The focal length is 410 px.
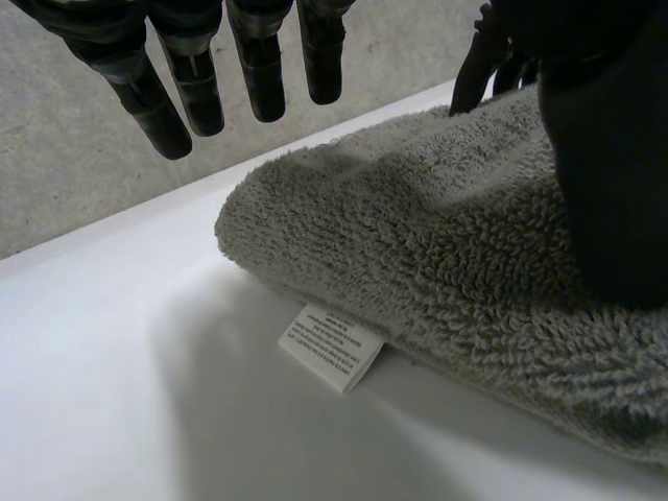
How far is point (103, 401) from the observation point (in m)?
0.24

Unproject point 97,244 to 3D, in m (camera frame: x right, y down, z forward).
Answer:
(-0.277, -0.011, 0.474)

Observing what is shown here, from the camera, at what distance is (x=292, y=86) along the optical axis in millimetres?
688

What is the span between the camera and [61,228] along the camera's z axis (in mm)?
564

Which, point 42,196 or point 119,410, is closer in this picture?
point 119,410

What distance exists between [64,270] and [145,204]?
191 millimetres

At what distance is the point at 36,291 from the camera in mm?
396

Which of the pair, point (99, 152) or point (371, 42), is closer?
point (99, 152)

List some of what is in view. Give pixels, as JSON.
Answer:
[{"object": "white label", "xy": [332, 348]}]

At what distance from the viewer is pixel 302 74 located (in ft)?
2.26

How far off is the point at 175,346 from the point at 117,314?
86 millimetres

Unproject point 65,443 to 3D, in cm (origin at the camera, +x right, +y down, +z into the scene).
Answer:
(-14.8, 10.4, 22.2)

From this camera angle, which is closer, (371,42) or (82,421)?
(82,421)

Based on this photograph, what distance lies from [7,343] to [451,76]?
2.834 feet

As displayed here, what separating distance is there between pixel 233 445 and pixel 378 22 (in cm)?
76.4

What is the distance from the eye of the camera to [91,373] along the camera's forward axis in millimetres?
269

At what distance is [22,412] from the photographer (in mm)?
251

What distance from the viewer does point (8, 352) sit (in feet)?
1.03
